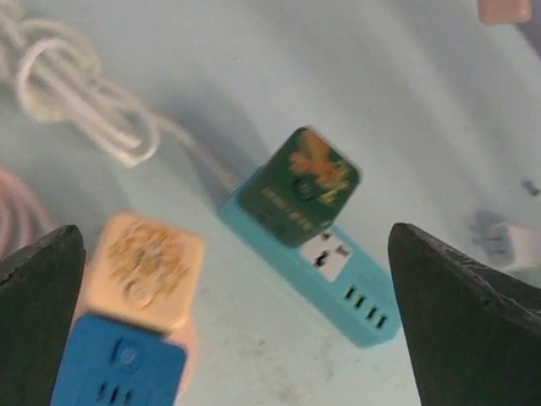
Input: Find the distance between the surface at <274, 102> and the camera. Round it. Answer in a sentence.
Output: As far as I can tell, the surface at <274, 102> is 47 cm from the camera.
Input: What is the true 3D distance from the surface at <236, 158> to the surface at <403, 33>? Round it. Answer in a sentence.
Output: The vector from the surface at <236, 158> to the surface at <403, 33> has a length of 28 cm.
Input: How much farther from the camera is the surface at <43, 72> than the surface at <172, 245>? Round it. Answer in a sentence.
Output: The depth of the surface at <43, 72> exceeds that of the surface at <172, 245> by 6 cm.
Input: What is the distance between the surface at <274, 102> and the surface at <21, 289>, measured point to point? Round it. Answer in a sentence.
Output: The segment joining the surface at <274, 102> and the surface at <21, 289> has a length of 39 cm.
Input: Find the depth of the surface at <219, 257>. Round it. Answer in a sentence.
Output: Along the camera's viewing axis, the surface at <219, 257> is 39 cm out.
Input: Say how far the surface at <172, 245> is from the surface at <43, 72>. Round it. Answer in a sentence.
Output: The surface at <43, 72> lies at a distance from the surface at <172, 245> of about 16 cm.
